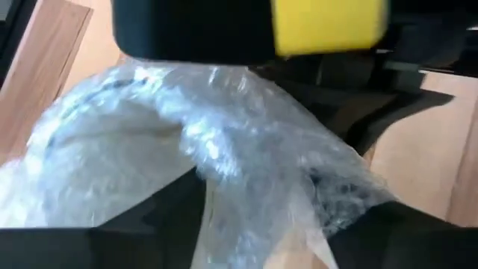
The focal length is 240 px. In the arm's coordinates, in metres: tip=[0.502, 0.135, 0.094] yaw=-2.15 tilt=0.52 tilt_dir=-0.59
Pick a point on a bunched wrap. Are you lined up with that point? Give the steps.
Bunched wrap: at (246, 149)
Where the gripper would land: (260, 177)
Error right in the image ≈ -0.007 m
Error up in the image ≈ 0.011 m
Image right, in the arm's axes = (cos(yaw), sin(yaw)) = (cos(-2.15), sin(-2.15)) = (-0.547, -0.837)
Image up, in the arm's axes = (-sin(yaw), cos(yaw)) = (0.837, -0.547)
Move = error right × image right + error up × image up = -0.007 × (-0.547, -0.837) + 0.011 × (0.837, -0.547) = (0.013, 0.000) m
Goal = tip + move = (0.502, 0.135) + (0.013, 0.000) = (0.515, 0.135) m
Distance to move = √(0.013² + 0.000²) = 0.013 m
Lined up (within 0.02 m)? 0.013 < 0.02, so yes
